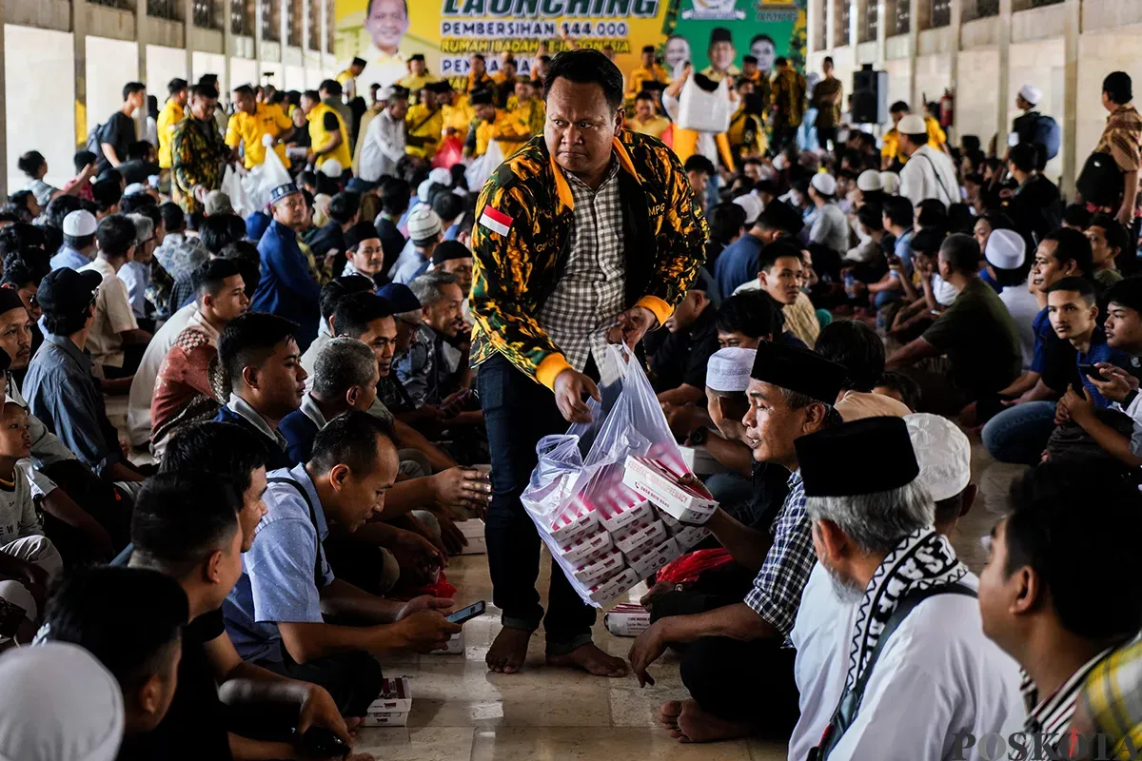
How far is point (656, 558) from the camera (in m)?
3.320
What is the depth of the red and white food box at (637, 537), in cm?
328.9
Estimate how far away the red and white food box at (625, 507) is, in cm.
328.7
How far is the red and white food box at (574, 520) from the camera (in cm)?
332.0
